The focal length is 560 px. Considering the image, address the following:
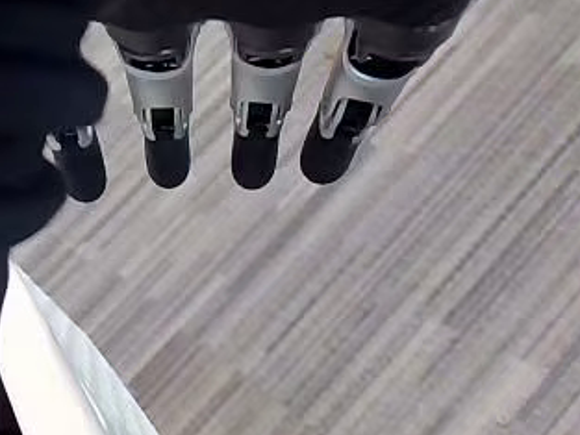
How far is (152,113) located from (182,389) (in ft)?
2.360

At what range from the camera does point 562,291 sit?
0.714 m

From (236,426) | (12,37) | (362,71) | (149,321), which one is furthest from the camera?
(149,321)

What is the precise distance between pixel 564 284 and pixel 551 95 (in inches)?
13.51

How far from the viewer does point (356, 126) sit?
14.8 centimetres

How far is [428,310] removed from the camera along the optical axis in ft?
2.469

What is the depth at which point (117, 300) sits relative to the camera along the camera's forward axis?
981 millimetres

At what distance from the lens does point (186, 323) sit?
0.880 metres

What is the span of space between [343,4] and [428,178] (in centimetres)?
86.1

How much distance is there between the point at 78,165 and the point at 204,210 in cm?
88.3

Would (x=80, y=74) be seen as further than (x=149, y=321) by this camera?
No

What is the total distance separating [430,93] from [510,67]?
4.59 inches

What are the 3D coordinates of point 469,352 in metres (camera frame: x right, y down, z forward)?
(0.205, 0.160, 0.694)

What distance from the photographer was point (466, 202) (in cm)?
86.0

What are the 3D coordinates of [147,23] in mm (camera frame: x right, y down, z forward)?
(-18, -25, 75)

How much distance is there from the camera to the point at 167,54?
0.112 m

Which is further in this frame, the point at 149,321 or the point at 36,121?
the point at 149,321

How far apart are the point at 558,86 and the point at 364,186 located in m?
0.297

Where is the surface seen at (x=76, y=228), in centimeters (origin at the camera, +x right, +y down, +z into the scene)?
(-47.5, 1.9, 121.2)

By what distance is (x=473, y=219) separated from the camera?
834mm

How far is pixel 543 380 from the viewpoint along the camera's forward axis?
64.4 cm

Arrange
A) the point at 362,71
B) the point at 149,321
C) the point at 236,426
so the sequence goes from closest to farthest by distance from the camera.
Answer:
the point at 362,71 → the point at 236,426 → the point at 149,321
